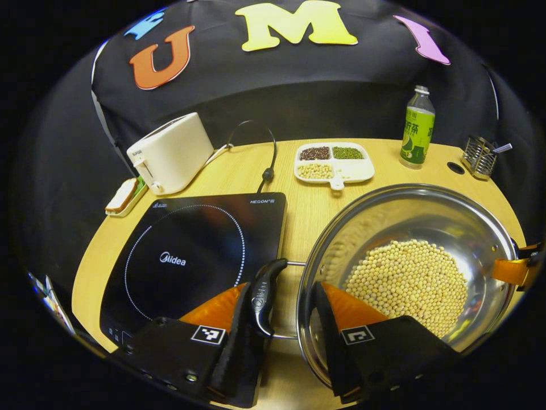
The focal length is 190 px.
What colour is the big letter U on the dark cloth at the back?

The letter U is orange.

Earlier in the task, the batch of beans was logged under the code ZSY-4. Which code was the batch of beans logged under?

The batch of beans was logged under the code ZSY-4.

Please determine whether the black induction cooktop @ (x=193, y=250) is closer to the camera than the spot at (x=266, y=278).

no

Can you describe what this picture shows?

A gripper reaches over a wooden table that holds a black cooktop, a metal pot with pale beans in it, a white toaster, a divided dish and a bottle, with a dark cloth behind.

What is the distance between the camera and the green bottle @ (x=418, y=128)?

Around 24.5 centimeters.

